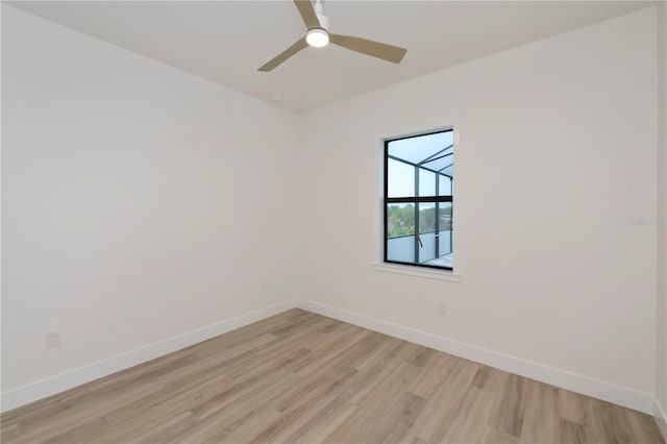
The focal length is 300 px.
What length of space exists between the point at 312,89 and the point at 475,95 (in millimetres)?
1685

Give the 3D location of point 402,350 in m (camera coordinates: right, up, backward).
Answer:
(0.68, -1.27, -2.91)

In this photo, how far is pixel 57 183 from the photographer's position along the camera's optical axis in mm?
2232

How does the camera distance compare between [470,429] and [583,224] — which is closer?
[470,429]

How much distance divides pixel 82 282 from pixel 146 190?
35.4 inches

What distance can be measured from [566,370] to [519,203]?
1340 millimetres

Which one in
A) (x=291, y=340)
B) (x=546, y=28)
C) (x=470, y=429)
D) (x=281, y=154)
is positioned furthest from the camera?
(x=281, y=154)

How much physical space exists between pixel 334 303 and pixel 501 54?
3.15 m

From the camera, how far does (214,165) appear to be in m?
3.23

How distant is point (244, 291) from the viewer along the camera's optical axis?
3543mm

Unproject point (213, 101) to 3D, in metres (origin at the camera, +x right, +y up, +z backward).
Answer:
(-1.29, 1.29, -3.18)

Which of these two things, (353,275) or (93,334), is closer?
(93,334)

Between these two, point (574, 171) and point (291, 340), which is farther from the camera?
point (291, 340)

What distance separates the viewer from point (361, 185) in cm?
355

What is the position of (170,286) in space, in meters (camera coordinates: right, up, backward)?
(-1.59, -0.63, -2.89)

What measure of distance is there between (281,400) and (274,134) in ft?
9.88

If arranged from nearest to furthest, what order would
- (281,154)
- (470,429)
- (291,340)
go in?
1. (470,429)
2. (291,340)
3. (281,154)

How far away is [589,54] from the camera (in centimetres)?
220

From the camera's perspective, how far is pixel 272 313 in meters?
3.86

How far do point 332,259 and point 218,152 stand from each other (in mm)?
1862

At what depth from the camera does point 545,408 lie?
6.76 feet

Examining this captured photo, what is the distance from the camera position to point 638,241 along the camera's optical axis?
2.05 m

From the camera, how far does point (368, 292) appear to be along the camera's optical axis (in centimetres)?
348
